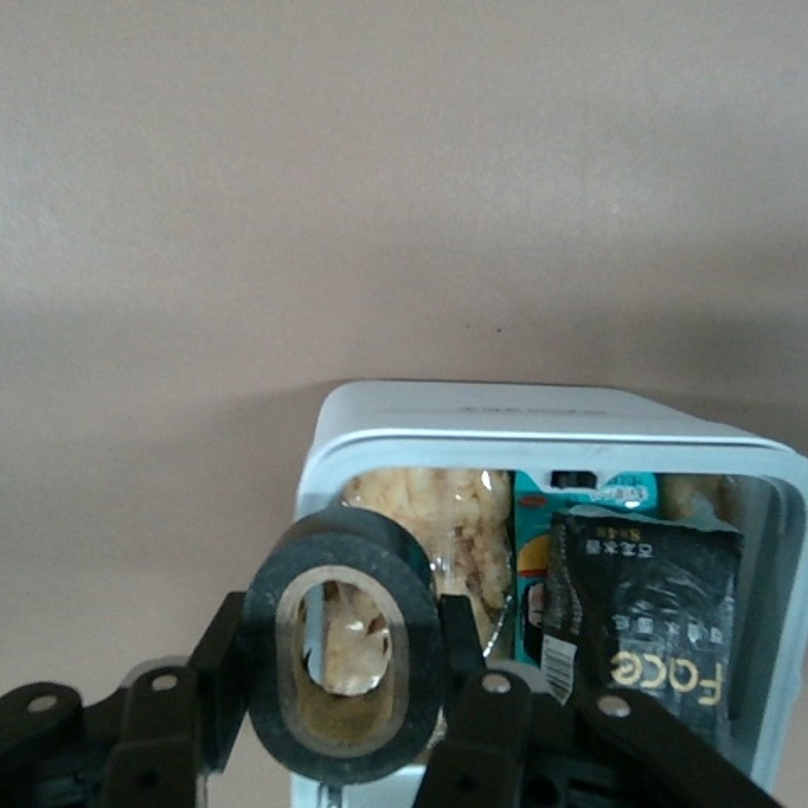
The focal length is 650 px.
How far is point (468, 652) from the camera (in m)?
0.132
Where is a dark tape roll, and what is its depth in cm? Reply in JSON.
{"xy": [335, 739], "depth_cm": 14.0}
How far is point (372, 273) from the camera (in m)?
0.275
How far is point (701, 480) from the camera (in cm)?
20.3
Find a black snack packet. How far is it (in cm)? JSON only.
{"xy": [642, 588], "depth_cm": 19.1}
